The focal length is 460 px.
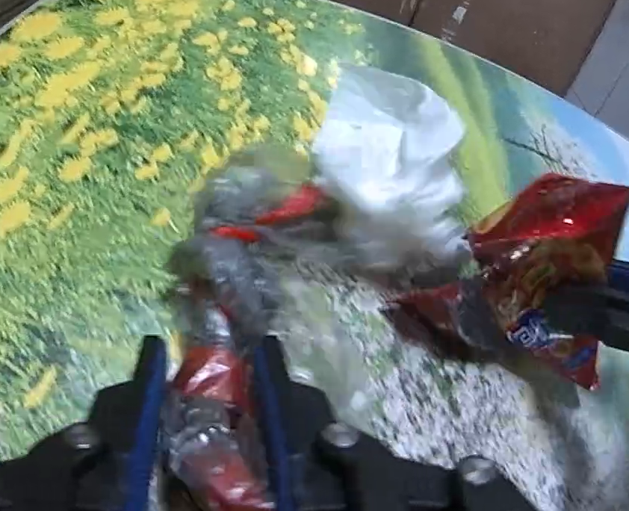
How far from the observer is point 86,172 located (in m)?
0.160

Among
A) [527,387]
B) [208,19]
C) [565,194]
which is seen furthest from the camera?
[208,19]

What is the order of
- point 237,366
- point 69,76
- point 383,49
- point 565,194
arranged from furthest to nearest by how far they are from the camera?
point 383,49, point 69,76, point 565,194, point 237,366

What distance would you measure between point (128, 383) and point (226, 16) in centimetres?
26.4

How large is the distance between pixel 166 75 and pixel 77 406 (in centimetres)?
17.2

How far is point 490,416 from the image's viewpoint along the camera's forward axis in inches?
6.02

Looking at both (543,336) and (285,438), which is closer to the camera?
(285,438)

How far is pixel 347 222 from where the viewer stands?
0.520 feet

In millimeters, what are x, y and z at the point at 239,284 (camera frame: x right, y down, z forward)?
(-21, 8, 127)

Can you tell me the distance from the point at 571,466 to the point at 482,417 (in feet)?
0.171

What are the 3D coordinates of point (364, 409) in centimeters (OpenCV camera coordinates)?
(1.7, 4.8, 14.0)

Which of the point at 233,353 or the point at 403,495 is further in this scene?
the point at 233,353

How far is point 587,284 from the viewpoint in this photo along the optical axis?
139 mm

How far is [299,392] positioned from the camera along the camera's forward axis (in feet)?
0.321

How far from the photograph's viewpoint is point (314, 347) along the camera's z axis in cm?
14.8

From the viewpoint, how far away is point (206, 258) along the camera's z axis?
13.0 centimetres

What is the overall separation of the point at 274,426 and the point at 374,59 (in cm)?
26.9

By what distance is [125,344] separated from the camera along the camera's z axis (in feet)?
0.417

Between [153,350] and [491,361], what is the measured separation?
0.127m

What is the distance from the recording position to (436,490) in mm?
75

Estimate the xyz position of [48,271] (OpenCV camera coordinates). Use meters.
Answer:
(-0.085, 0.006, 0.131)

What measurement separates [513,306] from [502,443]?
4.9 centimetres

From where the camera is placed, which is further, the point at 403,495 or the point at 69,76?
the point at 69,76
